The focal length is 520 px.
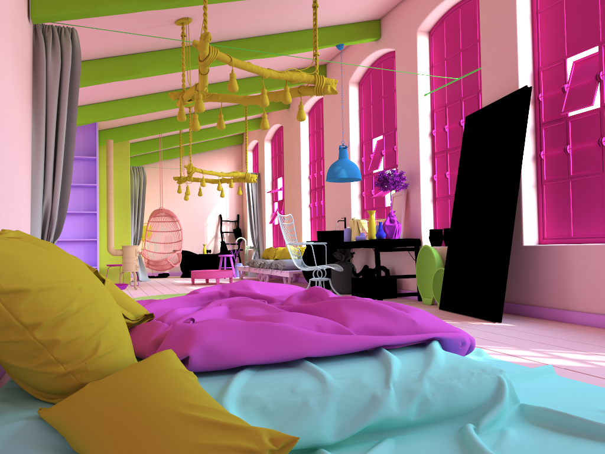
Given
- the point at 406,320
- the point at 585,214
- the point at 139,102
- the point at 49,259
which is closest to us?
the point at 49,259

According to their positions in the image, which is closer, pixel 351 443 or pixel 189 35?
pixel 351 443

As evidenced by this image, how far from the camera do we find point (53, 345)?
1.67m

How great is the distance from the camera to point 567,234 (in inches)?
197

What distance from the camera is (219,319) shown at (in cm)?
221

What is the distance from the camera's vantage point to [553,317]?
4.85 meters

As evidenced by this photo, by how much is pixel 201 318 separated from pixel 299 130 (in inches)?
351

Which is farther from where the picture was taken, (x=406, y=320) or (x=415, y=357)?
(x=406, y=320)

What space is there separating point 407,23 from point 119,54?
382 cm

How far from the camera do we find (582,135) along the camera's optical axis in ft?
15.8

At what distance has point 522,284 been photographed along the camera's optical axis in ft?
17.2

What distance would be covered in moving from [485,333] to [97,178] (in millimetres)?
7119

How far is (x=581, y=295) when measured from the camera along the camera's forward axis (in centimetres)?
460

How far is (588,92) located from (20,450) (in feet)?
16.5

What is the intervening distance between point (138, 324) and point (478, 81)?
509cm

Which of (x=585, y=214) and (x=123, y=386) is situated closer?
(x=123, y=386)

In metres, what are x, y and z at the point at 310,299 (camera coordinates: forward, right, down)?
(2.97, 0.05, 0.38)

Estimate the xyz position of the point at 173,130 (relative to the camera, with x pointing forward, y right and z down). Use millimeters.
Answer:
(10726, -2631, -2101)

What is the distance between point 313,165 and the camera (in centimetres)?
1093

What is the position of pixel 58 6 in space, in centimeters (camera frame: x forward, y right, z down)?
(440, -205, -190)

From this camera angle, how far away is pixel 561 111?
4.93m

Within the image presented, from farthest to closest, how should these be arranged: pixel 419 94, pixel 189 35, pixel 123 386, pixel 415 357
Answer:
pixel 419 94 > pixel 189 35 > pixel 415 357 > pixel 123 386

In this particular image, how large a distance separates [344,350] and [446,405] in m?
0.46
